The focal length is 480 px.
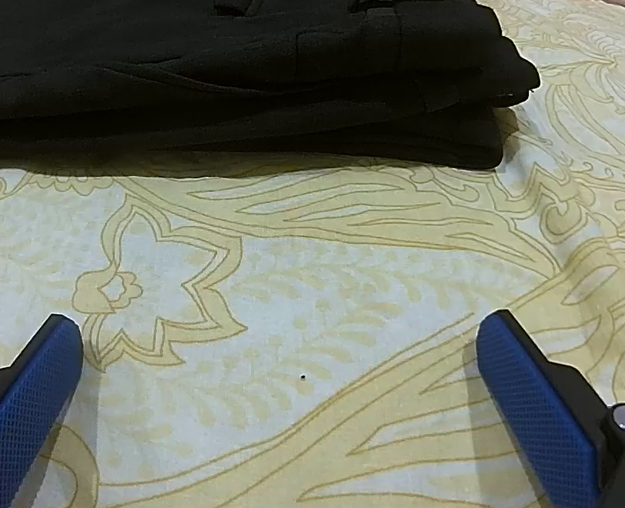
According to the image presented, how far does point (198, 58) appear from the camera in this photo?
13.4 cm

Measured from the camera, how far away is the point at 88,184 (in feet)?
0.488

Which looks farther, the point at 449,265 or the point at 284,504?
the point at 449,265

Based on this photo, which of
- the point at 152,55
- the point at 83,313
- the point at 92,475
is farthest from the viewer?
the point at 152,55

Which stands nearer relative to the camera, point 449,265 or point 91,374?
point 91,374

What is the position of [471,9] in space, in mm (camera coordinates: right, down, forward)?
(59, -85, 148)

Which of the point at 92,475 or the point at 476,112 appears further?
the point at 476,112

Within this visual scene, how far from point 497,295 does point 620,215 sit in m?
0.065

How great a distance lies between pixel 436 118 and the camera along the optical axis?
15.5cm

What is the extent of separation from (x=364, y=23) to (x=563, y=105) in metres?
0.118

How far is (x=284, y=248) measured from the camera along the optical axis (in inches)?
5.34

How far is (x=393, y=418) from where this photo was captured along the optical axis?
10.5 centimetres

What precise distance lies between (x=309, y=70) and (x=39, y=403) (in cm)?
11.8

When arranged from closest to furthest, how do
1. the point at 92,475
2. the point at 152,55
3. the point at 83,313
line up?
the point at 92,475 < the point at 83,313 < the point at 152,55

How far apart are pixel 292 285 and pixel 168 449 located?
0.177ft

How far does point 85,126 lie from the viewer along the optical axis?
0.471 ft

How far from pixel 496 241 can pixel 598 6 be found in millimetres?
322

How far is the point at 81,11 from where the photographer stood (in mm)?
201

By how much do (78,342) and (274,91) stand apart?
0.092 m

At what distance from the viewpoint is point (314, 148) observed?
0.162 meters

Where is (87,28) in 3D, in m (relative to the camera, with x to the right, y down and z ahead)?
(-0.105, -0.103, 0.186)

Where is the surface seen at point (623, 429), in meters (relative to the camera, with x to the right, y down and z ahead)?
(0.054, 0.032, 0.066)

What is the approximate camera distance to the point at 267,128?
145 mm
